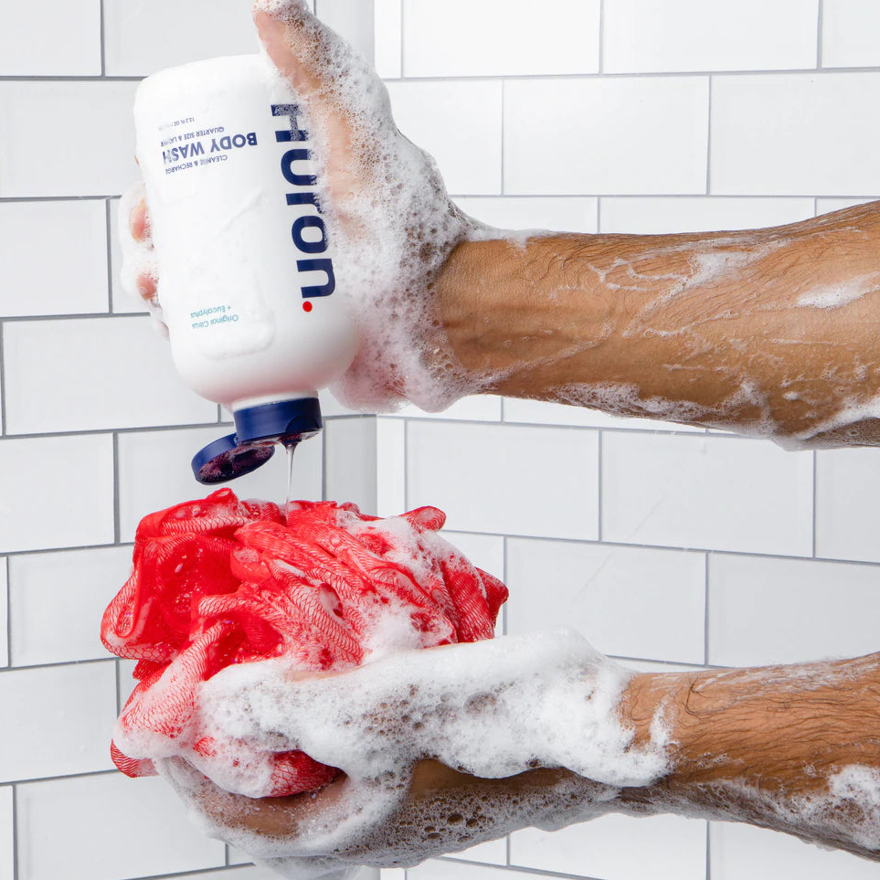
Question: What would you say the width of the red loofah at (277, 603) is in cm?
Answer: 19

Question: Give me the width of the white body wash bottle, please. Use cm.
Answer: 7

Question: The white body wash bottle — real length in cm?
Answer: 18

